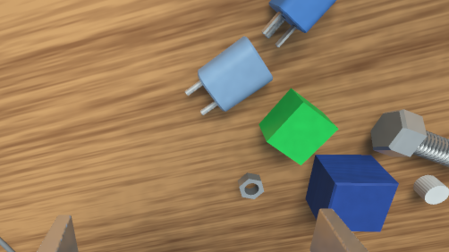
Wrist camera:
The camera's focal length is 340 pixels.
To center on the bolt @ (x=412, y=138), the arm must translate right.
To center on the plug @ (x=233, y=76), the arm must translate right.
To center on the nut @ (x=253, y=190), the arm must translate right.
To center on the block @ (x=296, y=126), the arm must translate right.
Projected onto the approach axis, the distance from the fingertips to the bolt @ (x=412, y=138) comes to 10.5 centimeters.
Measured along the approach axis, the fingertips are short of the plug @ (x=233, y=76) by 11.6 centimeters.
